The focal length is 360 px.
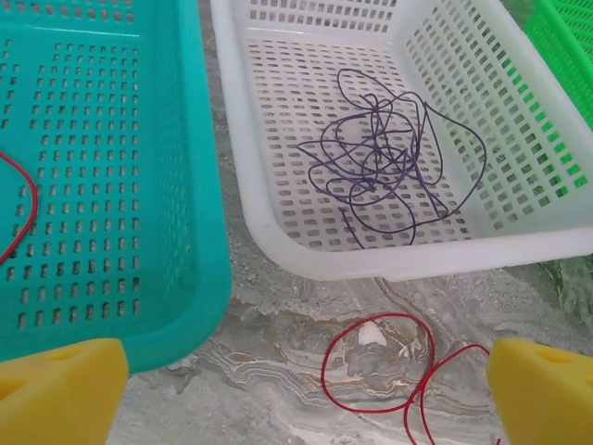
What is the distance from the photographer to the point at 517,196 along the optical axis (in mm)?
302

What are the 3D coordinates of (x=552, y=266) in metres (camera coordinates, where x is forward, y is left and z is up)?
(0.338, -0.236, -0.041)

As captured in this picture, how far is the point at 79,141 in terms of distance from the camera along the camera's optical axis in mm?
275

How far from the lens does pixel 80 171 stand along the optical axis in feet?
0.87

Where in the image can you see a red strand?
(36, 198)

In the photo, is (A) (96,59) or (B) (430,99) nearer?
(A) (96,59)

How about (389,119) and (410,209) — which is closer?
(410,209)

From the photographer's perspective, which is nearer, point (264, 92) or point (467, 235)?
point (467, 235)

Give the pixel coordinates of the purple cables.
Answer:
(380, 167)

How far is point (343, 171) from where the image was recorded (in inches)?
12.67

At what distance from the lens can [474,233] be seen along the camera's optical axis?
32.6 centimetres

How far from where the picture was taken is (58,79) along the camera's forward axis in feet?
0.98

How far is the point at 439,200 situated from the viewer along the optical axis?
1.081 feet

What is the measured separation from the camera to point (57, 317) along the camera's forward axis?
0.22 metres

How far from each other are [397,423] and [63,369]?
226mm

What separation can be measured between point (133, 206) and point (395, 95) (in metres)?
0.28

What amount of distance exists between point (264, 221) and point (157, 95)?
0.19 metres

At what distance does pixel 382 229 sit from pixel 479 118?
147mm

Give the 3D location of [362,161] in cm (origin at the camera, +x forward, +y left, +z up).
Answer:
(33.3, -5.6, 5.6)
